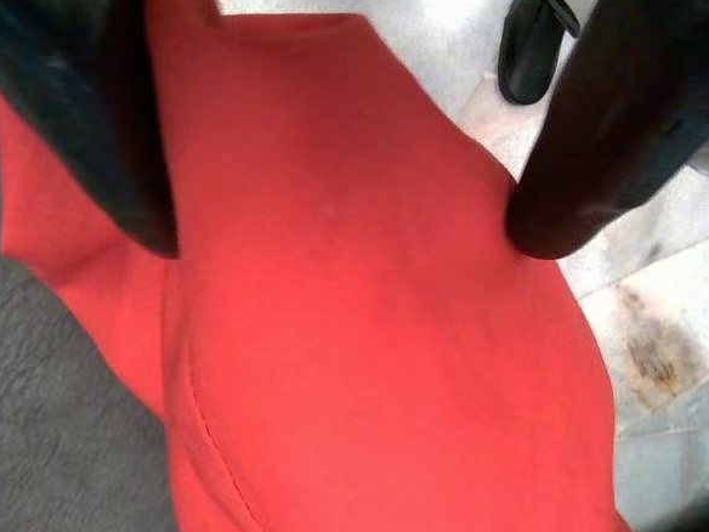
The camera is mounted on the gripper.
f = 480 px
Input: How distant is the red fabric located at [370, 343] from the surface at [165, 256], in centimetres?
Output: 4.1 cm
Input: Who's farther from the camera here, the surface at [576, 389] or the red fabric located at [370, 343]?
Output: the surface at [576, 389]
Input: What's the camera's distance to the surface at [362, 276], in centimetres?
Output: 7.5 cm
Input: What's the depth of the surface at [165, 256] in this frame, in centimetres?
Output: 8.7 cm
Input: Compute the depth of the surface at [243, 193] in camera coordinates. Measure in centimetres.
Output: 6.7 cm
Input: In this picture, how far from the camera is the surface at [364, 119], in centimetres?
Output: 7.8 cm
